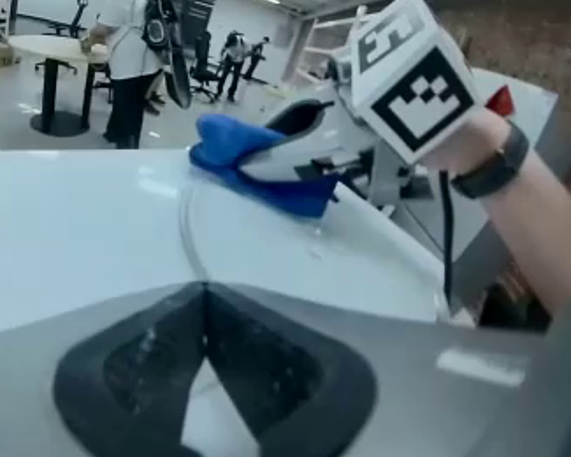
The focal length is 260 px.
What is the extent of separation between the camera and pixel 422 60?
0.444 feet

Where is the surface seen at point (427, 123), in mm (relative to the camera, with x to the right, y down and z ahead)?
(97, -62, 167)

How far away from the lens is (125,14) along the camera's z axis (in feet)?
3.473

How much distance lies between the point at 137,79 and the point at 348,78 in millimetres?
1807

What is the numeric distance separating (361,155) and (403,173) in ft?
0.124

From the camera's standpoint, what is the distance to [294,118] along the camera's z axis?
0.786 ft

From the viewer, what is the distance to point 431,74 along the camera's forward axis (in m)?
0.141

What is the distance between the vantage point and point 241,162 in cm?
23.1

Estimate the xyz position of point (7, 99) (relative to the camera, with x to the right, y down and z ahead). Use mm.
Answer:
(-2753, -1164, 1443)

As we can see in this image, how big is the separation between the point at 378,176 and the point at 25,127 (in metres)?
2.612

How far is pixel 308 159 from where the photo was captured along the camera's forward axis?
0.687 ft

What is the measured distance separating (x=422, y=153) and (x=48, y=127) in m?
2.483

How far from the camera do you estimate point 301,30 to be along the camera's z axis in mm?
4322

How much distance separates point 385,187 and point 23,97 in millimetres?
3318

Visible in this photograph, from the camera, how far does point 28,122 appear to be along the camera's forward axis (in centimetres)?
143.7

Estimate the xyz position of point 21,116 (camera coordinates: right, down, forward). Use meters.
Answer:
(-2.339, -0.889, 1.427)

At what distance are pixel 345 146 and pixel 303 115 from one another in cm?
6.8

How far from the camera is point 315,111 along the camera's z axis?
233 millimetres
